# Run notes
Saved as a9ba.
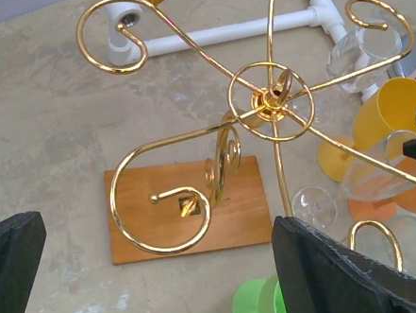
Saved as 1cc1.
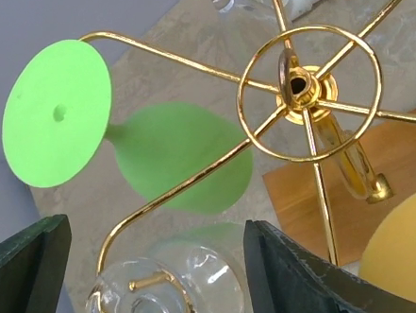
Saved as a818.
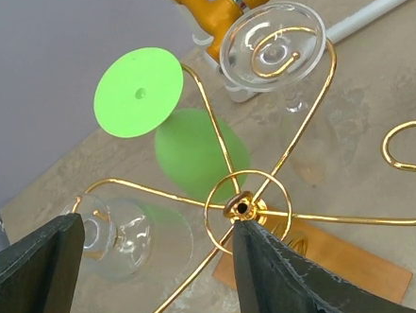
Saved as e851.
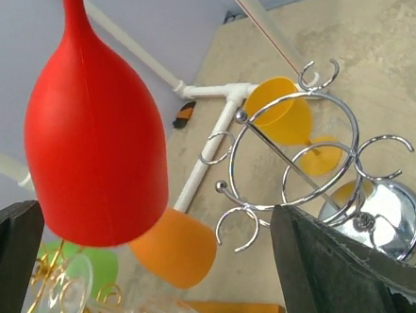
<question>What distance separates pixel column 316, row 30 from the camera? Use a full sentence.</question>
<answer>Relative to the camera, pixel column 316, row 30 sits at a depth of 861 millimeters.</answer>
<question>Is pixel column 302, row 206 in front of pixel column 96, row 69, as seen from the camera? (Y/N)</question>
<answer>N</answer>
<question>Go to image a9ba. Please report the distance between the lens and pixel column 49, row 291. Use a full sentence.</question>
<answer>Looking through the camera, pixel column 49, row 291 is about 481 millimeters away.</answer>
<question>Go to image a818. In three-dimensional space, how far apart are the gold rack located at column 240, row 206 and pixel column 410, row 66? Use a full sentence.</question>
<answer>Between the gold rack located at column 240, row 206 and pixel column 410, row 66, the distance is 458 millimeters.</answer>
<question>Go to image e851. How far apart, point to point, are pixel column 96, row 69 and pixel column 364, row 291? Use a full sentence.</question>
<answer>The distance from pixel column 96, row 69 to pixel column 364, row 291 is 135 millimeters.</answer>
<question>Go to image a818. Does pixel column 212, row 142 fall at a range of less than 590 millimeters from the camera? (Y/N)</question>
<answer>Y</answer>
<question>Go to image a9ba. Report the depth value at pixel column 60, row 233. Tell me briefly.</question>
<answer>Pixel column 60, row 233 sits 507 millimeters from the camera.</answer>
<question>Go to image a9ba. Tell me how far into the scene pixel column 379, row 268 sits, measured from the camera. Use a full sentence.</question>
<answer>The range from the camera to pixel column 379, row 268 is 93 millimeters.</answer>
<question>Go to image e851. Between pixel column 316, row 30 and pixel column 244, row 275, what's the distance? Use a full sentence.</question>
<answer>The distance separating pixel column 316, row 30 and pixel column 244, row 275 is roughly 521 millimeters.</answer>
